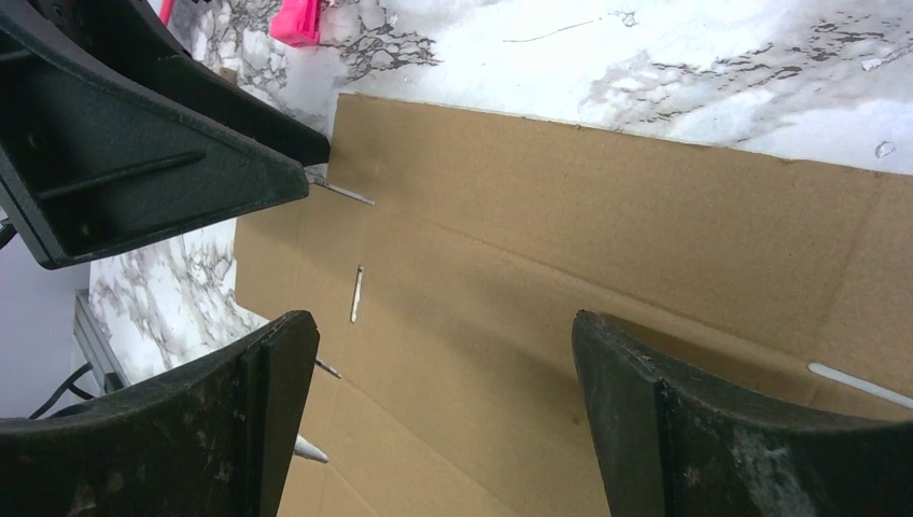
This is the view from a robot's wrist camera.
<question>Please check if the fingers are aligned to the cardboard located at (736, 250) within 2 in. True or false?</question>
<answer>False.</answer>
